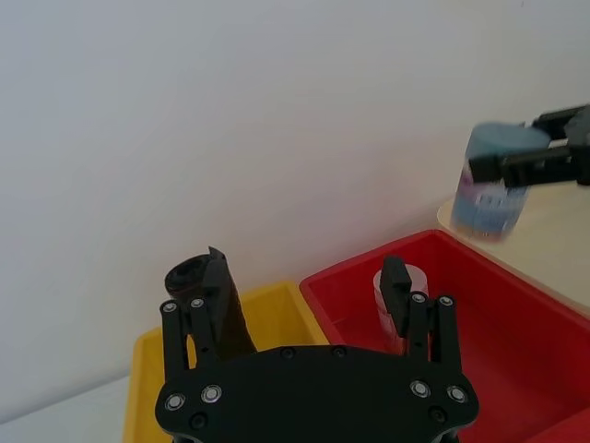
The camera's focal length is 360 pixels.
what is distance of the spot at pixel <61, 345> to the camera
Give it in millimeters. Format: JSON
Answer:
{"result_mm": 399}
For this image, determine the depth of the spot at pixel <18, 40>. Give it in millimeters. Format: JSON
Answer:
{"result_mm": 277}
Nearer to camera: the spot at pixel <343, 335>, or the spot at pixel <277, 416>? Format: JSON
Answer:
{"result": "spot at pixel <277, 416>"}
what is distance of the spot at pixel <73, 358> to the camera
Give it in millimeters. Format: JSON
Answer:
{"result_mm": 411}
